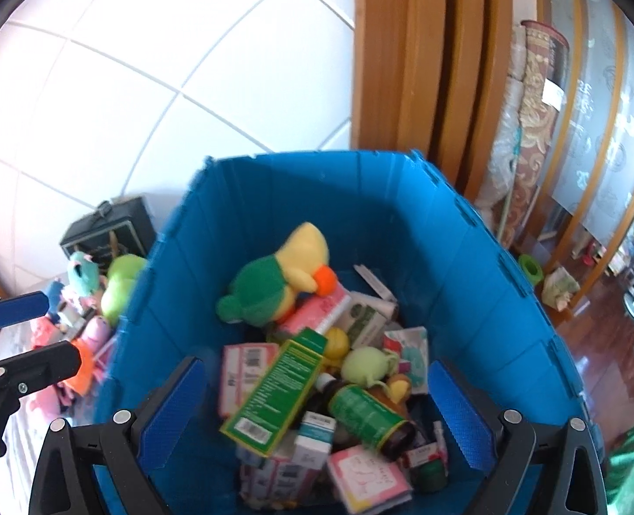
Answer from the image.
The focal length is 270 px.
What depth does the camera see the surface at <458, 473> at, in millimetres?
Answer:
257
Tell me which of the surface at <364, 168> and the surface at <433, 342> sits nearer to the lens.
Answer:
surface at <433, 342>
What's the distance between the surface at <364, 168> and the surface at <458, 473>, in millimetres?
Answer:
578
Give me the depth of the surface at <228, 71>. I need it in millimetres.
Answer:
575
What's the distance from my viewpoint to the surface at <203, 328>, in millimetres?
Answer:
345
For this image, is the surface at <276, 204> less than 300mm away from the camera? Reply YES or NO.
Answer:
NO
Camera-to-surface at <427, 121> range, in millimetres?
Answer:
665
